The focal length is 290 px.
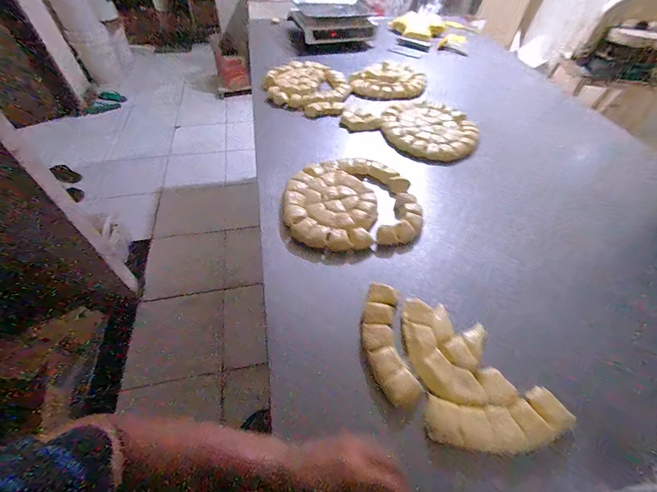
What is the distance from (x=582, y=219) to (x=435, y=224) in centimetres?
35.5

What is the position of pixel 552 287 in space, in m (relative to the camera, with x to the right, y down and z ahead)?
(0.410, 0.076, 0.539)

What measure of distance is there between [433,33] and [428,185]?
3.468ft

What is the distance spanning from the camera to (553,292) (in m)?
0.530

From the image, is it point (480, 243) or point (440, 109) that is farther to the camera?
point (440, 109)

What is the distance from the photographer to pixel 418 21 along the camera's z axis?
1.387 m

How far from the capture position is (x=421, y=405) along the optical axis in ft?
1.350

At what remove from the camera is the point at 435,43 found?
4.224 feet

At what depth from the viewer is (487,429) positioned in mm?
393

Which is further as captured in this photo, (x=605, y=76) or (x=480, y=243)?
(x=605, y=76)

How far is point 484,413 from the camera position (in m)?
0.405

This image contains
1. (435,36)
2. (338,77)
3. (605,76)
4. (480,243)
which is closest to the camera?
(480,243)

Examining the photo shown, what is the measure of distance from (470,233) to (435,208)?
0.092 m

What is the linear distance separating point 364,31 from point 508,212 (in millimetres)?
1065

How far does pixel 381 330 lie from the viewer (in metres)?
0.459

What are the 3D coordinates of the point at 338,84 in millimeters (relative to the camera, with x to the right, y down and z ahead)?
(35, -551, 1002)

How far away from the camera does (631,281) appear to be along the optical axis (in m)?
0.507

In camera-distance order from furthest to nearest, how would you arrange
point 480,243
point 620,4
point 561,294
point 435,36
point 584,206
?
point 620,4, point 435,36, point 584,206, point 480,243, point 561,294

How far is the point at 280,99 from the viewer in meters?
0.936

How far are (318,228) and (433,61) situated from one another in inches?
42.36

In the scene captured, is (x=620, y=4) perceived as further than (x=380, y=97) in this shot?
Yes

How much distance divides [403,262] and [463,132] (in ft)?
1.702

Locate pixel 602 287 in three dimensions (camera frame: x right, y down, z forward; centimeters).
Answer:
(48.0, 7.3, 51.6)
